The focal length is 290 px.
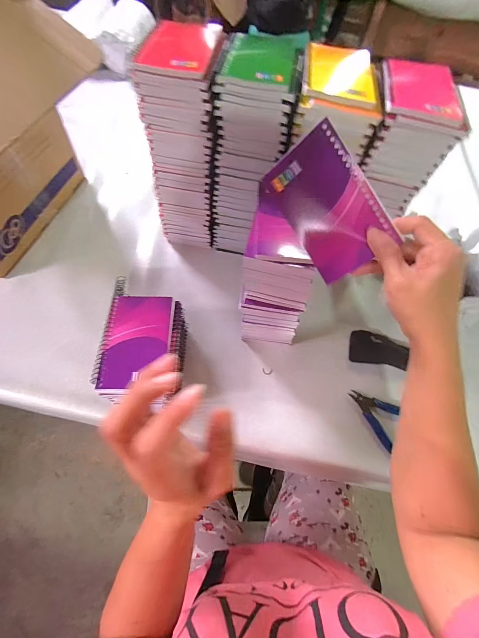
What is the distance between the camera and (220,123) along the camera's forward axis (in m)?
0.364

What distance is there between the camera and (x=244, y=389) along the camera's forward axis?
44.2 centimetres

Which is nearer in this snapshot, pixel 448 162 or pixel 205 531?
pixel 205 531

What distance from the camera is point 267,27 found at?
1.451 metres

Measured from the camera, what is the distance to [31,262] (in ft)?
1.661

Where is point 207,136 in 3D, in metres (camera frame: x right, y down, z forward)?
(-0.041, -0.239, 0.378)

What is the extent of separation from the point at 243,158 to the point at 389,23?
2419 mm

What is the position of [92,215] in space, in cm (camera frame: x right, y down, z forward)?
(-29.6, -20.9, 58.2)

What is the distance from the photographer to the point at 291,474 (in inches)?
22.85

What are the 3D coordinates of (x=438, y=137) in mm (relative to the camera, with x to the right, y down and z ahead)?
(230, -210, 334)

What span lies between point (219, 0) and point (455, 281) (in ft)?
7.189

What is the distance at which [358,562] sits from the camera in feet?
1.515

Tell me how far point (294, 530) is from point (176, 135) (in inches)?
25.14

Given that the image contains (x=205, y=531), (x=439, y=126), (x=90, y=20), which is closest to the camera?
(x=439, y=126)

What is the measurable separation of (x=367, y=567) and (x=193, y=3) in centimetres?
190.1

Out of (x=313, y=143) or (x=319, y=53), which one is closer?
(x=313, y=143)

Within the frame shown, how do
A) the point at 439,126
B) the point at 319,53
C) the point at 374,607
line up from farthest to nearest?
the point at 319,53
the point at 439,126
the point at 374,607

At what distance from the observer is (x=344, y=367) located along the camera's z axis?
1.532ft

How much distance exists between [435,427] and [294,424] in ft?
0.649

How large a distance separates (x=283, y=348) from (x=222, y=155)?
30.4 cm

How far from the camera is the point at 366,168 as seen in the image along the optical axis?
14.87 inches

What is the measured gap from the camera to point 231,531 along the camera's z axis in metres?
0.493

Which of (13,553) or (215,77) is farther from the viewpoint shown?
(13,553)
